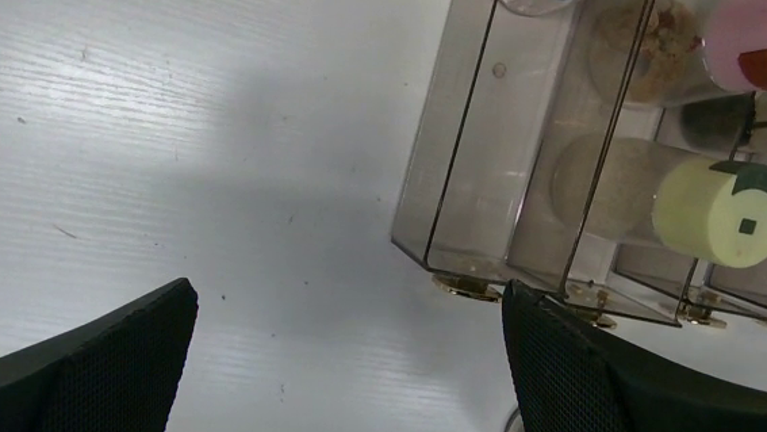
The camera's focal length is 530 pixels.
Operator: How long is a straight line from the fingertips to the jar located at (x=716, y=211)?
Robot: 178 millimetres.
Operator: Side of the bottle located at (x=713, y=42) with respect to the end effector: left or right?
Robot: Right.
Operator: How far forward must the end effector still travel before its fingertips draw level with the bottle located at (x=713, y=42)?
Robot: 138 millimetres.
